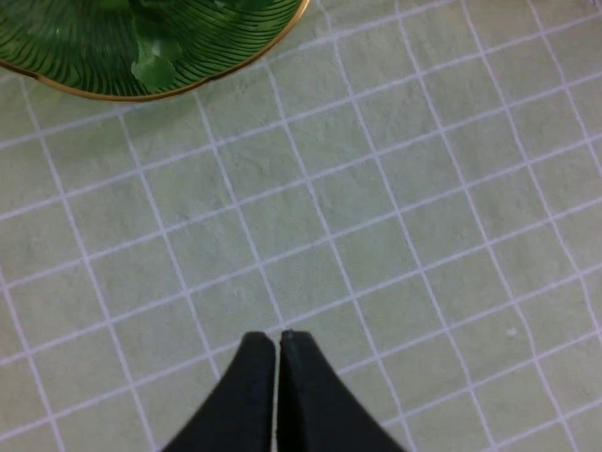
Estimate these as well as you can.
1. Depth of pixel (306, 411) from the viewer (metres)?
Roughly 0.084m.
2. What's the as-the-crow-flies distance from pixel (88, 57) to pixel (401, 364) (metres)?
0.267m
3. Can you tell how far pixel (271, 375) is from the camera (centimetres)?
About 9.5cm from the camera.
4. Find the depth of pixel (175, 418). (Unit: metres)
I'd say 0.329m.
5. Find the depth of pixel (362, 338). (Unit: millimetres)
354mm.
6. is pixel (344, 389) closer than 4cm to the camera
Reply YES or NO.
NO.
